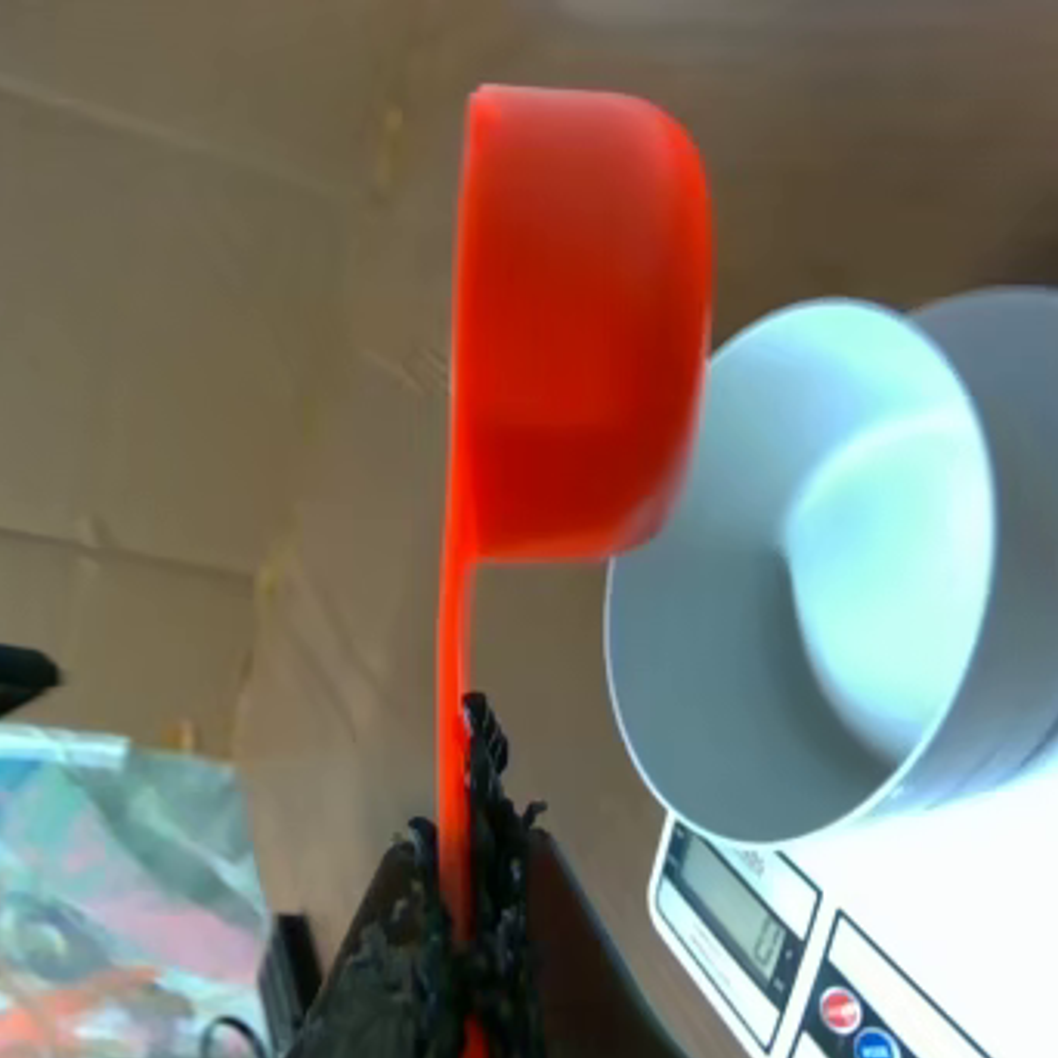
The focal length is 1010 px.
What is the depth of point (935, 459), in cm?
23.1
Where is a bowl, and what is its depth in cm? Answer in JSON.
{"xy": [846, 607], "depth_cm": 25.4}
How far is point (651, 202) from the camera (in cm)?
11.3
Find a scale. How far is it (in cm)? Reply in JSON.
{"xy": [957, 957], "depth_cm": 22.7}
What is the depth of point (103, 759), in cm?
105.7
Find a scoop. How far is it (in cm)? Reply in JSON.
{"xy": [586, 215], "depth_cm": 11.2}
